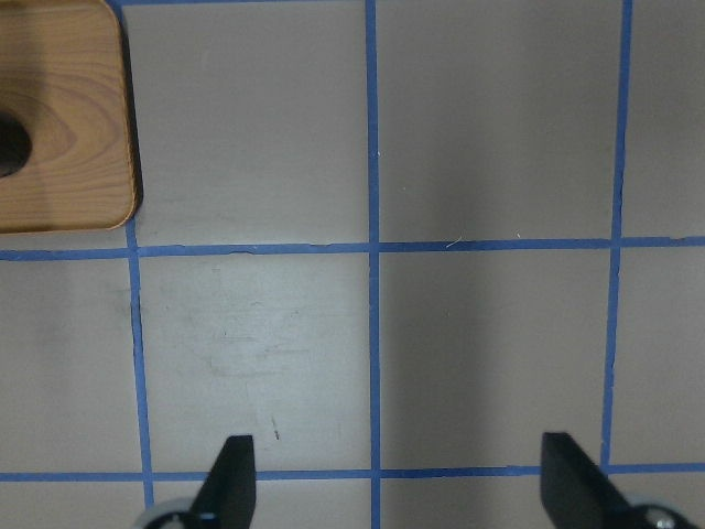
the spot at pixel column 221, row 106 range from camera (millimeters):
492
point-to-point distance the spot at pixel column 480, row 410–the spot at pixel column 130, row 474 (millimeters):
374
sensor-to-spot at pixel column 186, row 291 distance (millimeters):
513
lens-to-spot at pixel column 193, row 453 distance (millimeters):
533
